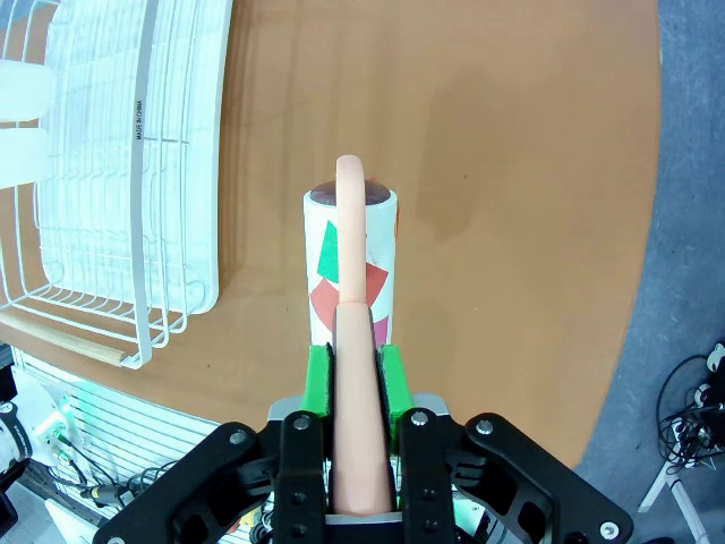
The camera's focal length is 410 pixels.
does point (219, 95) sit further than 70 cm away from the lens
no

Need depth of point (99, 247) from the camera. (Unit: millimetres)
469 mm

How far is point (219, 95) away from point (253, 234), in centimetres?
15.1 cm

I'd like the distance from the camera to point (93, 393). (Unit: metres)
0.635 m

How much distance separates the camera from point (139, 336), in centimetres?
30.3 cm

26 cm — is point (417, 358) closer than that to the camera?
no

